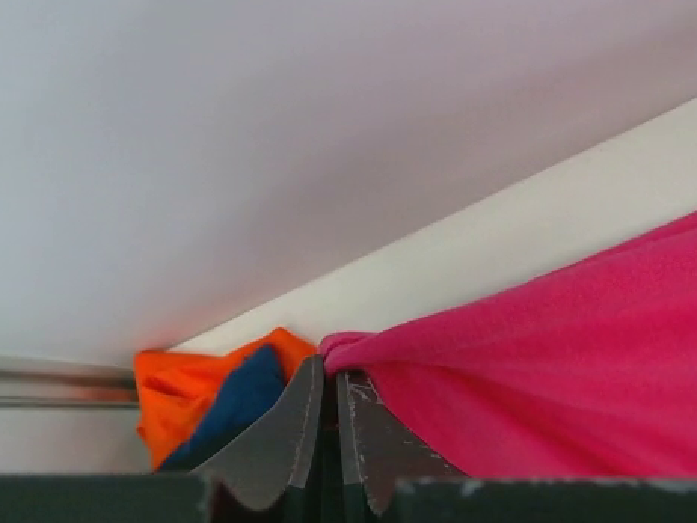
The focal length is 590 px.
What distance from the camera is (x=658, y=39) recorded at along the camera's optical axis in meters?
0.27

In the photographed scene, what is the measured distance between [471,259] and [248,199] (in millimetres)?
145

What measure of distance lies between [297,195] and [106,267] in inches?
4.39

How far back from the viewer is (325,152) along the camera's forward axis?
0.28 m

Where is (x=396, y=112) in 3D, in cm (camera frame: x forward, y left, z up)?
(26.4, -2.1, 6.5)

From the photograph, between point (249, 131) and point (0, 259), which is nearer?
point (249, 131)

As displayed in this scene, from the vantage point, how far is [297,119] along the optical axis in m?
0.25

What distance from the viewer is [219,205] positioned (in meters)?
0.29

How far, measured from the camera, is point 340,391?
11.7 centimetres

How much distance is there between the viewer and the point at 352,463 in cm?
8.1

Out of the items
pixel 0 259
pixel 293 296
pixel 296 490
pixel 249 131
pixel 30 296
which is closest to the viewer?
pixel 296 490

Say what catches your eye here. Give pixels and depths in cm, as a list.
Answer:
- cloth (607, 353): 27.0 cm

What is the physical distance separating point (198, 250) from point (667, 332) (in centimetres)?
23.9

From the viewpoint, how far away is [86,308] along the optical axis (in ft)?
1.17

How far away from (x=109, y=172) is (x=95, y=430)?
29.4 cm

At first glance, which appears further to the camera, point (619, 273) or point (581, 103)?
point (581, 103)

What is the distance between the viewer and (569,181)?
34.5 cm

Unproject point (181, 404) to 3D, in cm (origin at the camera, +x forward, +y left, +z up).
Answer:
(40.4, 11.6, -10.0)
